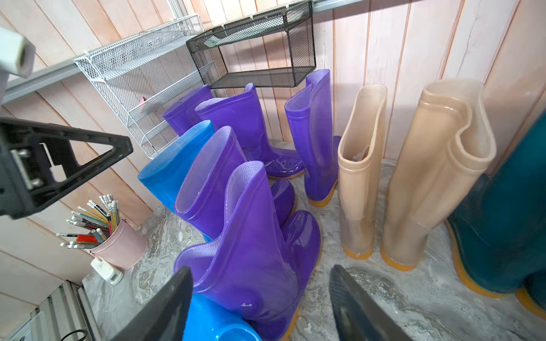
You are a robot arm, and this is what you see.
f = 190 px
(1) How far forward is the purple rain boot seen at (253, 268), measured from the fingertips along where the gripper points?
(A) 39 mm
(B) 83 mm
(C) 175 mm
(D) 18 mm
Solution: B
(2) how far sideways is the purple rain boot seen at (253, 268) from the tool tip
Solution: left: 11 mm
